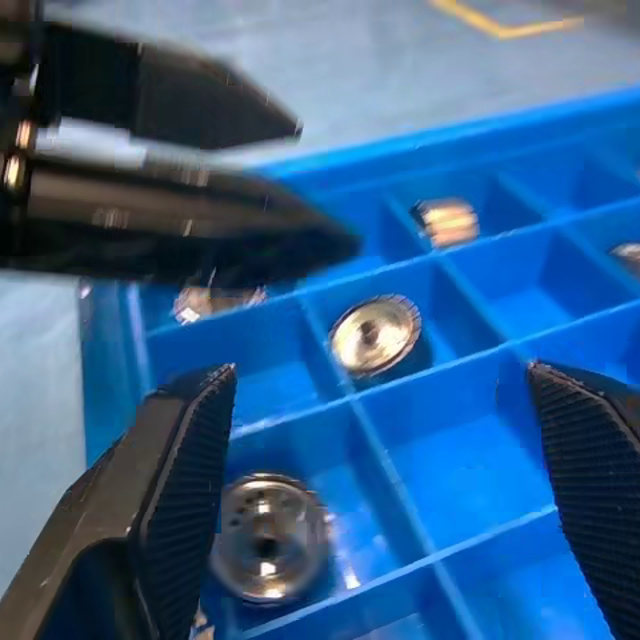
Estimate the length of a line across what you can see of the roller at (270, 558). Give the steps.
Actual size ≈ 3.4 cm
Opposite edges: (262, 605), (286, 477)
Apparent size = sqrt((286 - 262)^2 + (605 - 477)^2) = 130 px
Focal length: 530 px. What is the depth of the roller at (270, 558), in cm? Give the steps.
Depth = focal length * actual size / apparent size = 530 * 3.4 / 130 = 13.9 cm
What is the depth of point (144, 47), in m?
0.138
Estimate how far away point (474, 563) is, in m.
0.133
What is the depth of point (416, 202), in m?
0.243
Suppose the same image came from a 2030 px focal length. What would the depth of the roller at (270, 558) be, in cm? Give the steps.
Depth = focal length * actual size / apparent size = 2030 * 3.4 / 130 = 53.1 cm
